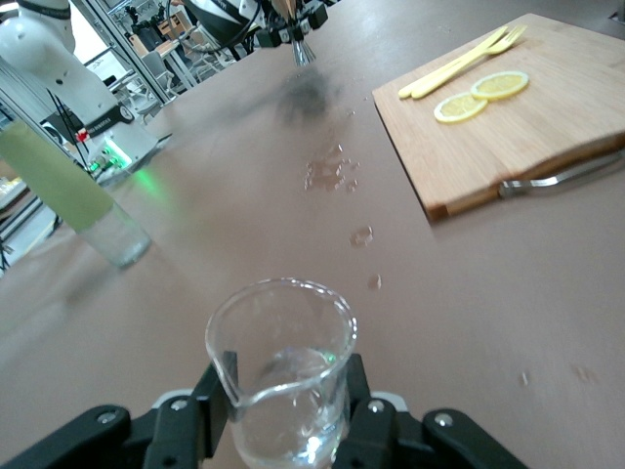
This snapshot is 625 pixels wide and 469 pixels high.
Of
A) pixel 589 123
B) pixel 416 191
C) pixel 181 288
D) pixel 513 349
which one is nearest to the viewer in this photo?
pixel 513 349

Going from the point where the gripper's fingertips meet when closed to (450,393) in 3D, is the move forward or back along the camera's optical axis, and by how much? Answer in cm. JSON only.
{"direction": "forward", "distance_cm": 6.1}

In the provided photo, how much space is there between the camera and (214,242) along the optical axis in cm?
50.8

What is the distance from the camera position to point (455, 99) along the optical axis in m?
0.435

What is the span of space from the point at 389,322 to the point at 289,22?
1.807ft

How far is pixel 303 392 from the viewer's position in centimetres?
12.5

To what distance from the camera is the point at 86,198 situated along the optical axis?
533 millimetres

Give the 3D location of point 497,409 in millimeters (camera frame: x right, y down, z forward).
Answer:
(101, 96, 207)

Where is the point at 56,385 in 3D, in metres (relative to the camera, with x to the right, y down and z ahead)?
(-0.302, 0.174, 0.436)

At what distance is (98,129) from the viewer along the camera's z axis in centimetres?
98.9

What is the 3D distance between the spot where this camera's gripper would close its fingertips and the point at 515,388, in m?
0.134

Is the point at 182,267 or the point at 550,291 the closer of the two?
the point at 550,291

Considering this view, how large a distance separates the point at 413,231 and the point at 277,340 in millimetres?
214

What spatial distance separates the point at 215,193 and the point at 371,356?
44.5cm

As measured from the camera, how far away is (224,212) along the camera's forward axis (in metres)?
0.560

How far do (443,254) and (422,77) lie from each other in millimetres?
326

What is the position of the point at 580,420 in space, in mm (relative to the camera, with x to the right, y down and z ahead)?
(132, 92, 186)

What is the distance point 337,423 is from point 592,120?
0.327 meters

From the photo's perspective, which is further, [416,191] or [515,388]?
[416,191]

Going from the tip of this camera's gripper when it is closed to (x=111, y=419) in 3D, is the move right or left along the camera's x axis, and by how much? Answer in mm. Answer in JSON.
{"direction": "left", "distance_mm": 47}

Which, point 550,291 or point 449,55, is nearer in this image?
point 550,291

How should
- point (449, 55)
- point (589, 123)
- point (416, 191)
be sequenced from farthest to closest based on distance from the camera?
point (449, 55)
point (416, 191)
point (589, 123)

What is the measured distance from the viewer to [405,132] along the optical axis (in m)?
0.441

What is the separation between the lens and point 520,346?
0.738 ft

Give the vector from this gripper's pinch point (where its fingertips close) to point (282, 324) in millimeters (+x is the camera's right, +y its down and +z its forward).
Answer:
(-3, -21, 3)

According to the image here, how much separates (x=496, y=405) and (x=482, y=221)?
15.3cm

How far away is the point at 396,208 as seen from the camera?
376mm
